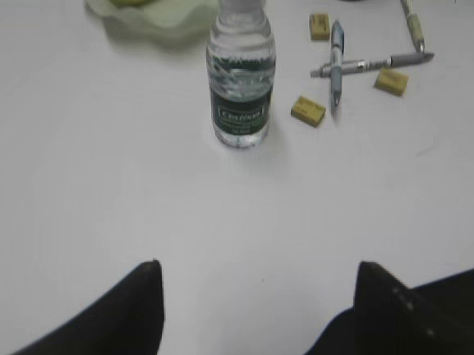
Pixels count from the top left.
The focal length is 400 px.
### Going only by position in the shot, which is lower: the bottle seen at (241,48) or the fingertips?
The fingertips

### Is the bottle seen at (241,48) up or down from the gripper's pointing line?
Up

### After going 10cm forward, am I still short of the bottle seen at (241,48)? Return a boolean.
True

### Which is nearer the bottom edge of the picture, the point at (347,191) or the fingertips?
The fingertips

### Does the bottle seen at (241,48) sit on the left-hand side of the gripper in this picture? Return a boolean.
True

